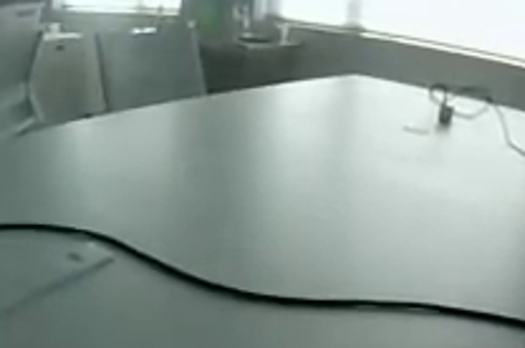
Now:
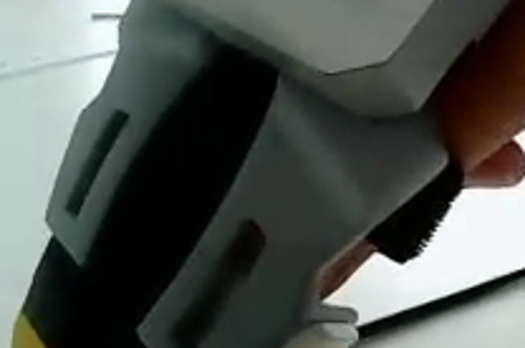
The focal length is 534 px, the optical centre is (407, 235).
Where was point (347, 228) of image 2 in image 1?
moved
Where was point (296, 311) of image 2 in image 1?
moved
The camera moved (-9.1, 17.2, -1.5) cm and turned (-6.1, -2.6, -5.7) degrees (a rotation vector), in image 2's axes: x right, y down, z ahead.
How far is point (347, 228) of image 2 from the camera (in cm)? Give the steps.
In image 1: it moved, so can't triangulate
Estimated depth ≈ 8.4 cm
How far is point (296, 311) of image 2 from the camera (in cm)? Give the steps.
In image 1: it moved, so can't triangulate
Estimated depth ≈ 8.7 cm
